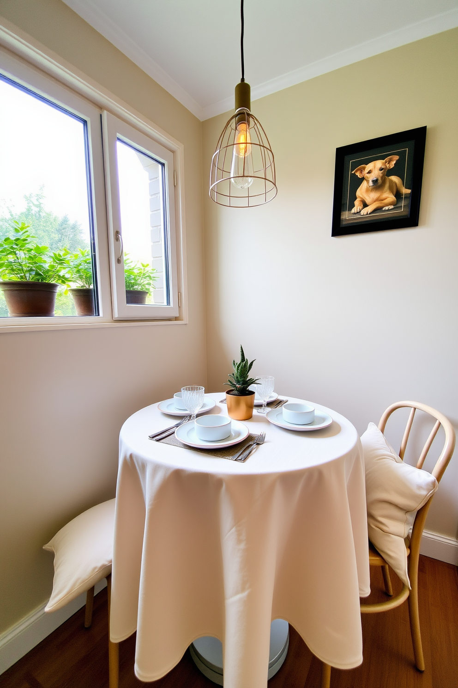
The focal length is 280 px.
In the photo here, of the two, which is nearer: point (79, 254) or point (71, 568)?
point (71, 568)

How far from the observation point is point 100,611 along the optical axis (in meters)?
1.25

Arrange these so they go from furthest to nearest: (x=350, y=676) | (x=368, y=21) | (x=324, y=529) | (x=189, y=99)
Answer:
(x=189, y=99)
(x=368, y=21)
(x=350, y=676)
(x=324, y=529)

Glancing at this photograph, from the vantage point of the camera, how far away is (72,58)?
1.21 meters

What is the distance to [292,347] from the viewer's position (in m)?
1.81

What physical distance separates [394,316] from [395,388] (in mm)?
395

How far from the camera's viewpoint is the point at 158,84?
164 centimetres

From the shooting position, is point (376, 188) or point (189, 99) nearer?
point (376, 188)

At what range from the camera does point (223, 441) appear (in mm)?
917

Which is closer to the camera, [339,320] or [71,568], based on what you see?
[71,568]

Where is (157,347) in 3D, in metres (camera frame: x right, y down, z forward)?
(-0.43, 0.02, 1.70)

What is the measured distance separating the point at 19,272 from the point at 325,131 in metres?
1.74

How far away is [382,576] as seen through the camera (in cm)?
131

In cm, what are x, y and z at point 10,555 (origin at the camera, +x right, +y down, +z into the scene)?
(-82, 80, 106)

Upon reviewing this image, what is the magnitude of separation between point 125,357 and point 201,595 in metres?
1.05

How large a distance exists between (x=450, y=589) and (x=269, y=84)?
2.88 m

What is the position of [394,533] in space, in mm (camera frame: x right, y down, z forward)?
(572, 655, 970)

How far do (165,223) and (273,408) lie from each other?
1341 mm

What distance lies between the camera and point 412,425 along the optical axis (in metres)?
1.48

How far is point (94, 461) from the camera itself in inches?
53.2

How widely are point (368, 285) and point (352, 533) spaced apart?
48.5 inches

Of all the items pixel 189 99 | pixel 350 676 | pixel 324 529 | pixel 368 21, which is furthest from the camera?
pixel 189 99

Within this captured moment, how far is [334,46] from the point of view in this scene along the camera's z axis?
1.47 m
